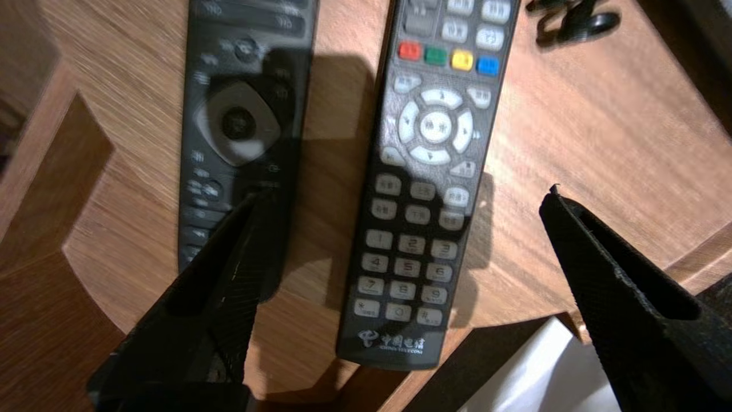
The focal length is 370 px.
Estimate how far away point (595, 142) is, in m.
0.17
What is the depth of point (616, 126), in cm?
16.4
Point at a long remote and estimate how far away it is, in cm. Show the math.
Pixel: (250, 35)
Edge pixels: (182, 143), (299, 150)
Size in the image = √((299 - 182)² + (150 - 143)²) = 117 px
Real size ≈ 4.5 cm
Depth = focal length · real size / size in the image = 370 · 4.5 / 117 = 14.2 cm
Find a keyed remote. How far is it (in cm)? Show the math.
Pixel: (448, 44)
Edge pixels: (368, 169), (477, 189)
Size in the image = √((477 - 368)² + (189 - 169)²) = 111 px
Real size ≈ 4.6 cm
Depth = focal length · real size / size in the image = 370 · 4.6 / 111 = 15.3 cm
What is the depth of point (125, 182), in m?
0.26
